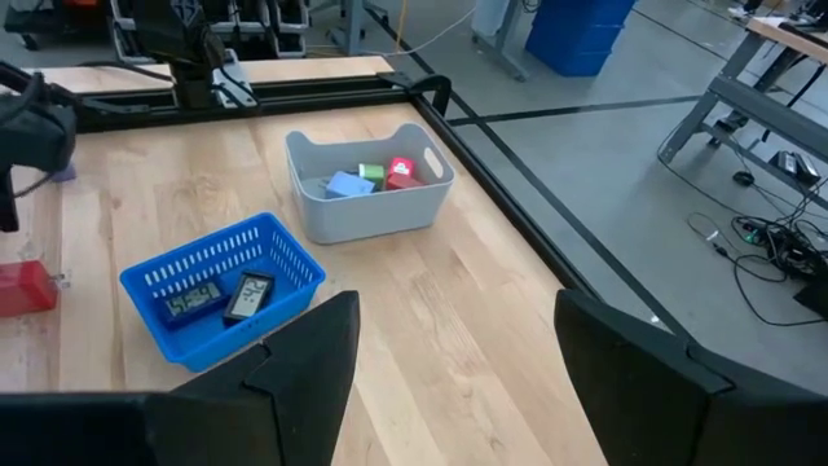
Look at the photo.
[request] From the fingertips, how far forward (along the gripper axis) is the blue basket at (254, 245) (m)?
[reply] 0.338 m
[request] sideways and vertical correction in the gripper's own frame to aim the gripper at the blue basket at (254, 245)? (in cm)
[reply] Left by 19.3 cm, then down by 12.0 cm
